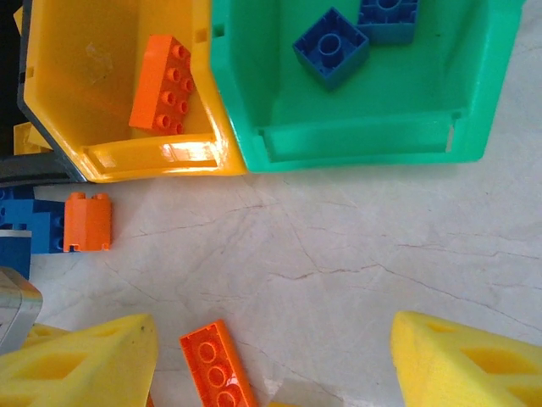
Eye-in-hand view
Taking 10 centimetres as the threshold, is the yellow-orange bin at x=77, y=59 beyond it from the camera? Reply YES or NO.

YES

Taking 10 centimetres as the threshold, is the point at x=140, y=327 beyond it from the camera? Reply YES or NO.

NO

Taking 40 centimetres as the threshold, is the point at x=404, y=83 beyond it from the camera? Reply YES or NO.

NO

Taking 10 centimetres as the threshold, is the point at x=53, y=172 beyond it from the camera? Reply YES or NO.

YES

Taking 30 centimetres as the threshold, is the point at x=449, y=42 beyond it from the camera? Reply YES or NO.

NO

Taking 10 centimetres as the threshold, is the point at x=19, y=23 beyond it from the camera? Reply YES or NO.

YES

